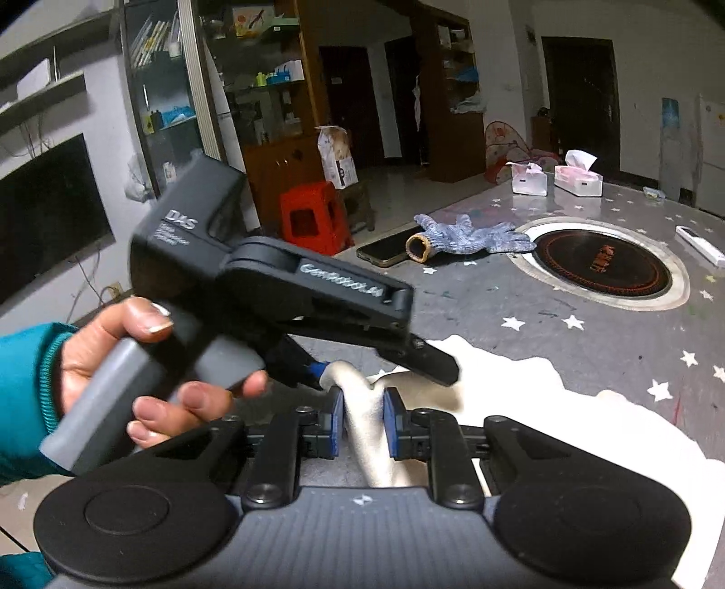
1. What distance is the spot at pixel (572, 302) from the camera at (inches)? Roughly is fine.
13 in.
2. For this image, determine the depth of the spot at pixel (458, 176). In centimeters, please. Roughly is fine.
360 cm.
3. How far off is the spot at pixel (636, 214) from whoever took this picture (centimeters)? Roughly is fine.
53 cm.
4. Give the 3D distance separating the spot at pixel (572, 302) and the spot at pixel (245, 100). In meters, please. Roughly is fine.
2.29 m.
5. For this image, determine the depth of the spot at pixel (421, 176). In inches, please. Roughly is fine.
155 in.
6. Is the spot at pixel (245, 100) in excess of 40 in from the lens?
Yep.
